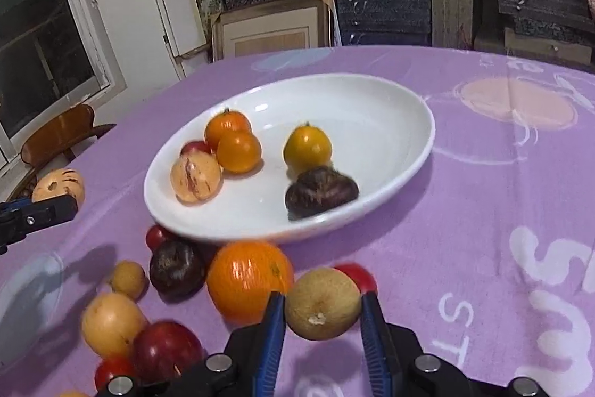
> If the robot must leave behind whichever item appears nearer the top of the photo, which of the small beige fruit at (325, 301) or the small tan fruit at (195, 174) does it take?
the small beige fruit
> If the photo were mistakenly rotated 180 degrees and then flipped top-to-bottom, which side of centre would the small tan fruit at (195, 174) be on, left or right?
right
> If a line-scan sensor read this frame column by column starting from the right edge, which would it capture first, the small tan fruit at (195, 174) or the dark fruit at (319, 188)?
the dark fruit
> A graduated filter darkens the photo progressively toward its top edge. Which of the small beige fruit at (325, 301) or the small tan fruit at (195, 174) gets darkened more?
the small tan fruit
> Pulled directly away from the camera, would the small tan fruit at (195, 174) lead the way ahead of the small beige fruit at (325, 301)?
yes
